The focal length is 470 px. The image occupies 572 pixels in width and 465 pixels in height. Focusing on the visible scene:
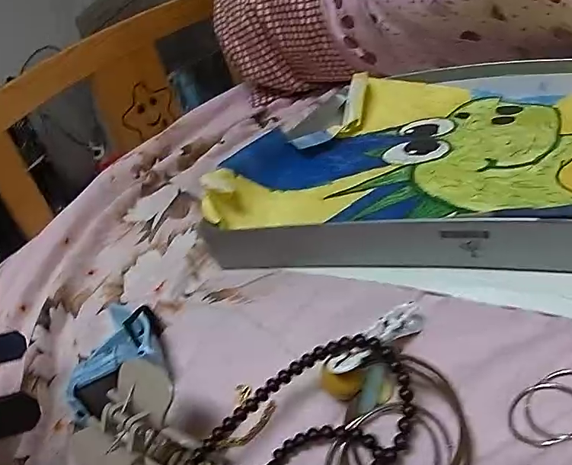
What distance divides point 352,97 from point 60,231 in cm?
35.3

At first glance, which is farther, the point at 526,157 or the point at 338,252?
the point at 526,157

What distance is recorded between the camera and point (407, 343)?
195mm

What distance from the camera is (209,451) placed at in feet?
0.56

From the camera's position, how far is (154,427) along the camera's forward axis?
0.17 m

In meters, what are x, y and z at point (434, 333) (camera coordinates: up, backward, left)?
(-0.043, -0.193, -0.064)

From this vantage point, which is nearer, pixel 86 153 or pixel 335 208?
pixel 335 208

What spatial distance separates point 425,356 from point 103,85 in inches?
24.31

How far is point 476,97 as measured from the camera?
15.38 inches

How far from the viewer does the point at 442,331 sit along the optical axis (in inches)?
7.56

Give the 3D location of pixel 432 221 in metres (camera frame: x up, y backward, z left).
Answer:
(0.006, -0.206, -0.066)

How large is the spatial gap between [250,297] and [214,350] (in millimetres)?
42

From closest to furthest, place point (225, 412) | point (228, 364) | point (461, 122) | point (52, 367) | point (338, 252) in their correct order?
1. point (225, 412)
2. point (228, 364)
3. point (338, 252)
4. point (52, 367)
5. point (461, 122)

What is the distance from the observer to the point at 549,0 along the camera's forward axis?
0.995ft

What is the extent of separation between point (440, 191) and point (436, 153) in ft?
0.20

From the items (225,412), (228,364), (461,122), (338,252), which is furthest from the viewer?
(461,122)

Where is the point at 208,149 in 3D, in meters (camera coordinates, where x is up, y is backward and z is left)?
(0.106, -0.586, 0.101)

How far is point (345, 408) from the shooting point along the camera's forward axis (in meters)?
0.18

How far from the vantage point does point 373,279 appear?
244 mm

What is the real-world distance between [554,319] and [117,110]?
643 millimetres

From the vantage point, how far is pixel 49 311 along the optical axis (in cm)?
35.4

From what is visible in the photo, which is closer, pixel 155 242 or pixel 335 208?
pixel 335 208

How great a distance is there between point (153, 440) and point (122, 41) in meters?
0.63
